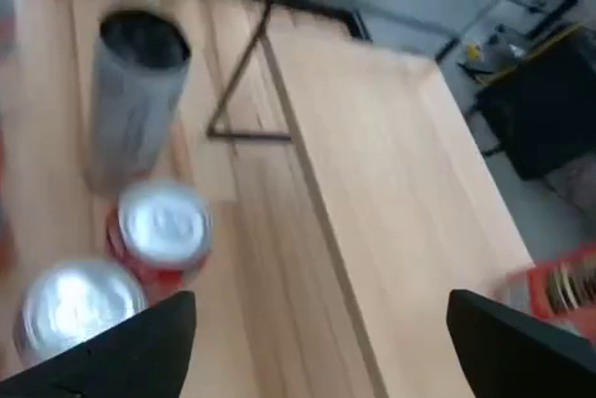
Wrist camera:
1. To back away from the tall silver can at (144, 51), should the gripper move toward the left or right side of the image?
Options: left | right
right
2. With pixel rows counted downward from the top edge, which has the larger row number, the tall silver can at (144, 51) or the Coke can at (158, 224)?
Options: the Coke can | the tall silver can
the Coke can
